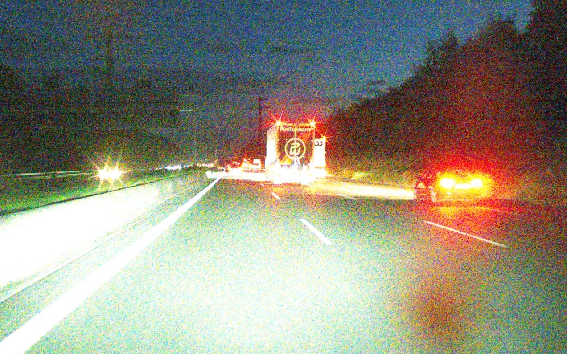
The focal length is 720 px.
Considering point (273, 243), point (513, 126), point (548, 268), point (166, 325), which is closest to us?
point (166, 325)

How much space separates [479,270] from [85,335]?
6.59 m

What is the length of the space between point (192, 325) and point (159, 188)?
21.4 meters

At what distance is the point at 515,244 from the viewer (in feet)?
47.9

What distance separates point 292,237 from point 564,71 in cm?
3786

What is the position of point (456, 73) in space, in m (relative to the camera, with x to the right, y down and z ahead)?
(18.47, -10.61, 77.82)

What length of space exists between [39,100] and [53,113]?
1985mm

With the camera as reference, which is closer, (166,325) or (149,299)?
(166,325)

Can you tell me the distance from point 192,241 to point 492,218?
35.4 ft

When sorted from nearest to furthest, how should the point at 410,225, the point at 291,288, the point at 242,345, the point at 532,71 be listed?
the point at 242,345 → the point at 291,288 → the point at 410,225 → the point at 532,71

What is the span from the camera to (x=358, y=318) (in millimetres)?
7460

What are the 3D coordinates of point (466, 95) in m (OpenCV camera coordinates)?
(19.88, -8.53, 79.34)

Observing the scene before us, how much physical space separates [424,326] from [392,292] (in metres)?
1.98

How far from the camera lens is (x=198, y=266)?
1099cm

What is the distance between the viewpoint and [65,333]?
6.51 meters

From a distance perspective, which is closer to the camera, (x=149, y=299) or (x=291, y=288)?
(x=149, y=299)

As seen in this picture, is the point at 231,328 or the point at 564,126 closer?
the point at 231,328

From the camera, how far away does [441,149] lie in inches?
2757

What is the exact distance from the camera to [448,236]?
1626 cm

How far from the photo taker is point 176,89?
78.2 meters

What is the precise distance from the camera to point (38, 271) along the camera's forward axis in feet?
33.5

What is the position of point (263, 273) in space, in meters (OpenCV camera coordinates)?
(-0.29, 1.32, 10.42)

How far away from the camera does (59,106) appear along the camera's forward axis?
252 ft
